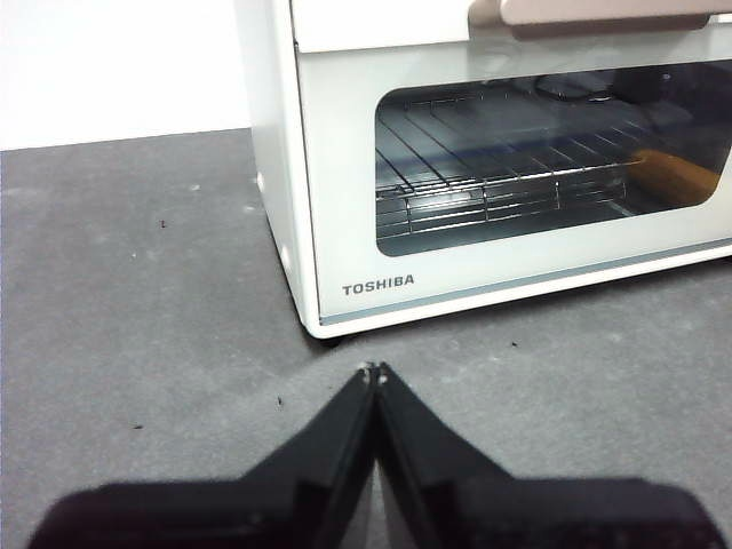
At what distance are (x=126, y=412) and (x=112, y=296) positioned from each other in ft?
0.394

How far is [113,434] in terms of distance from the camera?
27.0cm

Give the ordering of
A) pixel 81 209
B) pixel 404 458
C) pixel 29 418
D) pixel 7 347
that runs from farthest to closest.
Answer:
pixel 81 209 > pixel 7 347 > pixel 29 418 > pixel 404 458

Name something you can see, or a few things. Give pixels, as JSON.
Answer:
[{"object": "wire rack", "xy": [503, 172]}]

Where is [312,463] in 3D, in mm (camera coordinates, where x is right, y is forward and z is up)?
(-10, 82, -30)

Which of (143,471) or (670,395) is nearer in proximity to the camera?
(143,471)

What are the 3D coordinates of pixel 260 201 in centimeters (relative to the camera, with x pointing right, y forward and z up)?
(-11.2, 50.6, 7.1)

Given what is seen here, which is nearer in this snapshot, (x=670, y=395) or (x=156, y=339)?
(x=670, y=395)

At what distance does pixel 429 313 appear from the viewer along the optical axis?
0.315 metres

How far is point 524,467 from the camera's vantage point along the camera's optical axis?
0.252m

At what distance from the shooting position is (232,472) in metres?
0.250

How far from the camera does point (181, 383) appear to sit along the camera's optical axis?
0.300 meters

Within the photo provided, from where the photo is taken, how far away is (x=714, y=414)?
277mm

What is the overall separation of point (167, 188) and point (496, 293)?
37.5 cm

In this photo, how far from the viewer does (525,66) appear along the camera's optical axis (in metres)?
0.252

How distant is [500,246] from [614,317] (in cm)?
10.5

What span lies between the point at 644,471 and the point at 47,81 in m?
0.707

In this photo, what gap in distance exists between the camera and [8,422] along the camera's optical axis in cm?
27.7
